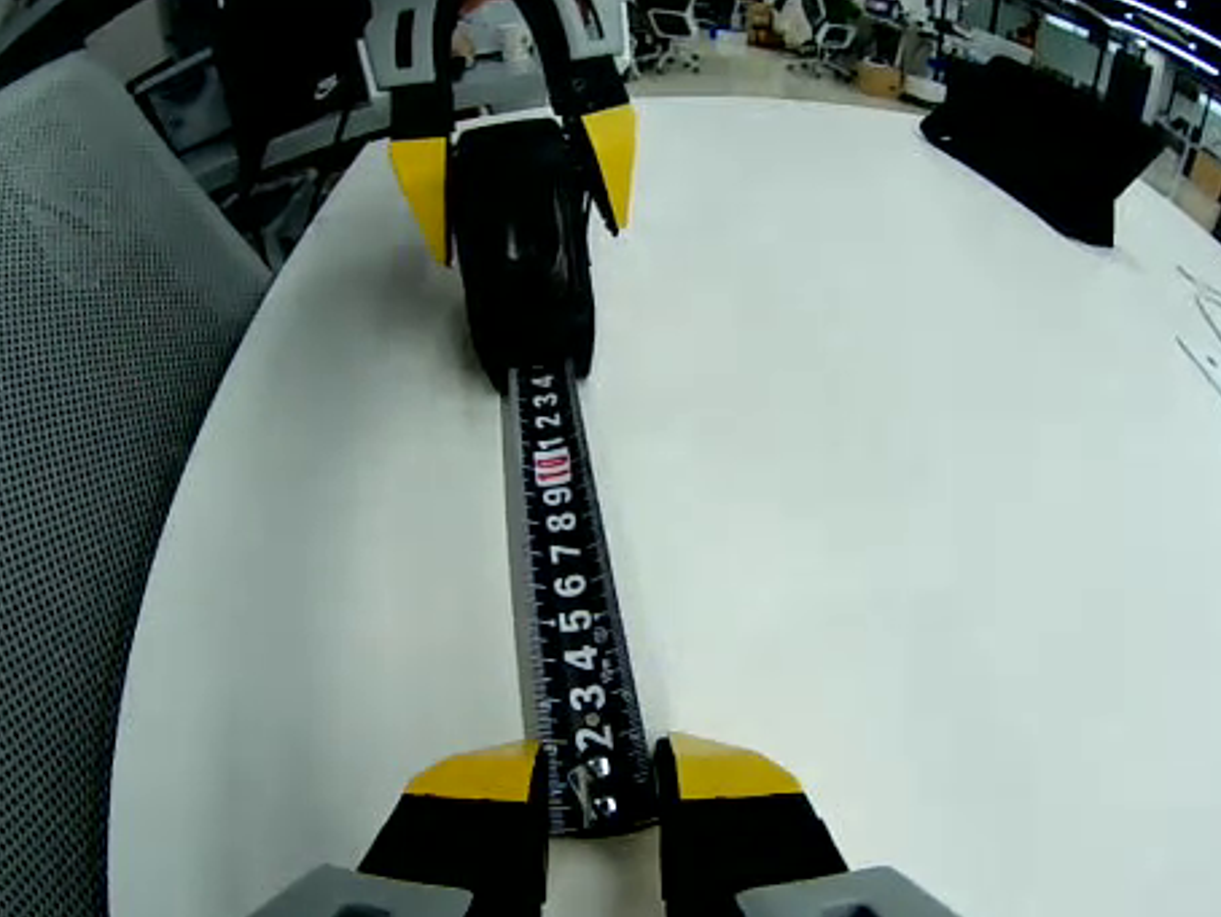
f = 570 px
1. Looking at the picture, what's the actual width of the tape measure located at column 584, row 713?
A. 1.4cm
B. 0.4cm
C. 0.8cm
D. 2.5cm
D
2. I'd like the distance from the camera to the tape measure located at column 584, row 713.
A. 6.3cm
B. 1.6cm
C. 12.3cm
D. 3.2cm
C
